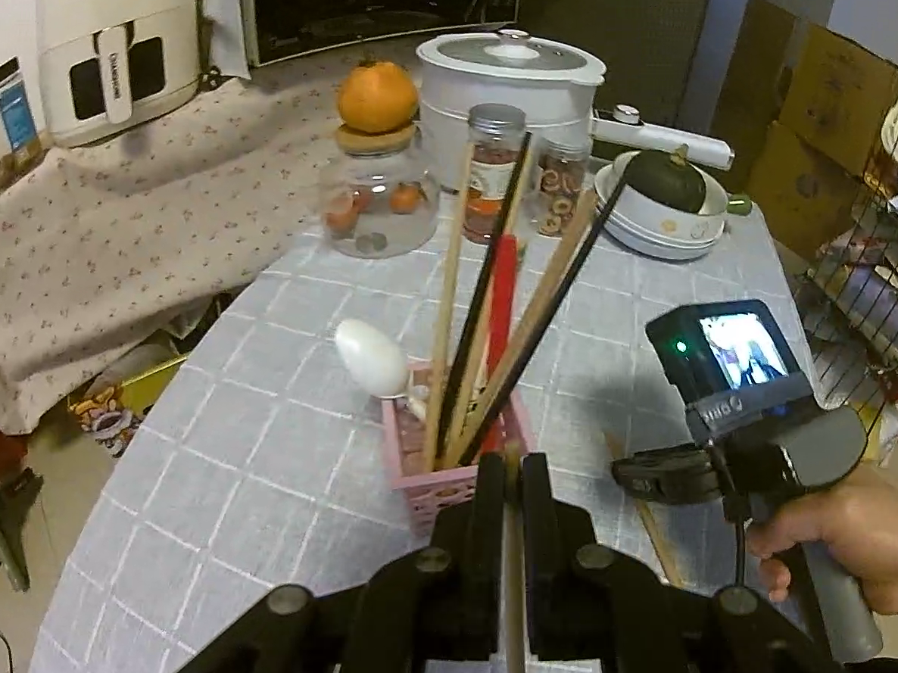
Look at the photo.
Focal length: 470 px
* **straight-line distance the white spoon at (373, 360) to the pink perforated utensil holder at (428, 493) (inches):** 3
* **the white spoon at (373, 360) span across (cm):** 3
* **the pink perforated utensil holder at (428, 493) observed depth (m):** 0.24
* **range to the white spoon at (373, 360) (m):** 0.23
